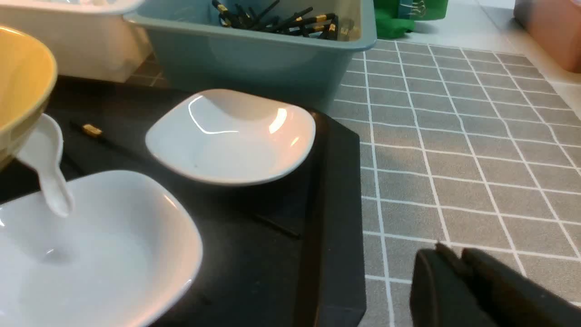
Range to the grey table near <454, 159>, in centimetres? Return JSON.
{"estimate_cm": 39.6}
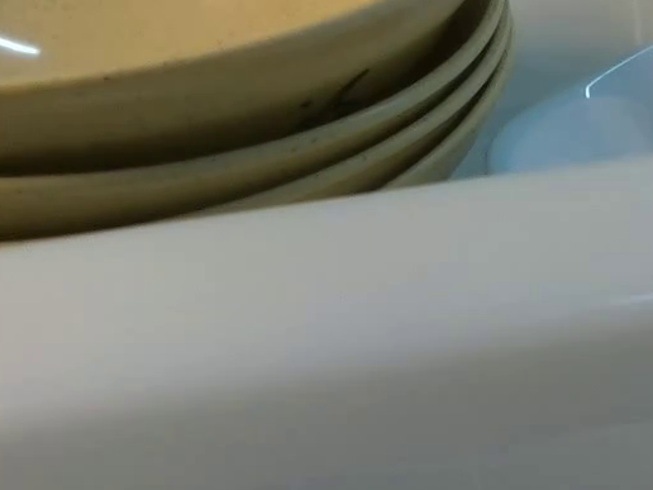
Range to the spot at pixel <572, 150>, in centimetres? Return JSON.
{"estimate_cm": 29.1}
